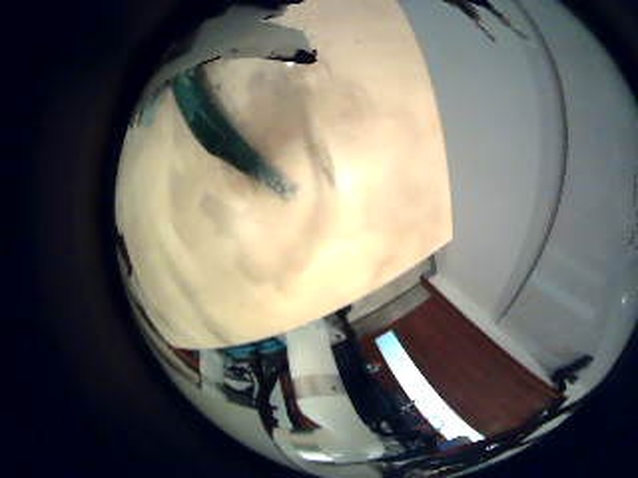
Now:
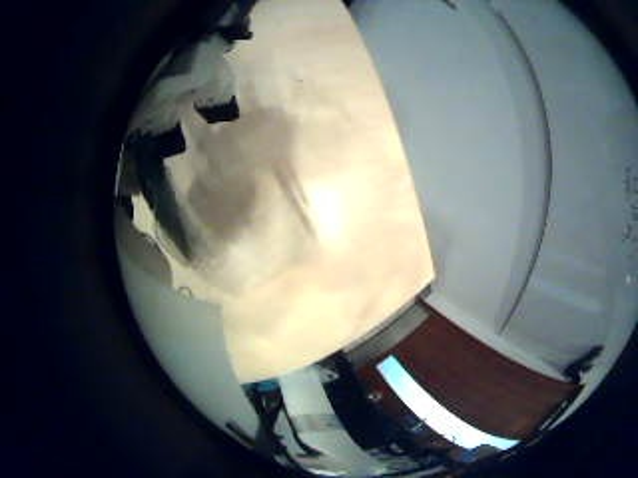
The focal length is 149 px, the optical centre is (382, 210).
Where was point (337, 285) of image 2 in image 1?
[367, 226]
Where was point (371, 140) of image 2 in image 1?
[410, 97]
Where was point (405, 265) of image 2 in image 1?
[428, 219]
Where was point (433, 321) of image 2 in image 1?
[434, 302]
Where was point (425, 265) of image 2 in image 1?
[444, 225]
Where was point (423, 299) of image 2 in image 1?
[427, 279]
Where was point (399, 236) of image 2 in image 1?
[426, 188]
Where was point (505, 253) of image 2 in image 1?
[513, 239]
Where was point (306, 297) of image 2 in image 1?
[336, 235]
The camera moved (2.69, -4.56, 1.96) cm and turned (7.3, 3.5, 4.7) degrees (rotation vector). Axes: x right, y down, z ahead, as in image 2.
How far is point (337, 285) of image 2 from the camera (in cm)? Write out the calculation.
In image 1: (367, 226)
Lens distortion: too large to triangulate
Estimated depth ~ 16.8 cm
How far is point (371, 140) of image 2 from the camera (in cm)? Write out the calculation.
In image 1: (410, 97)
Lens distortion: too large to triangulate
Estimated depth ~ 16.0 cm
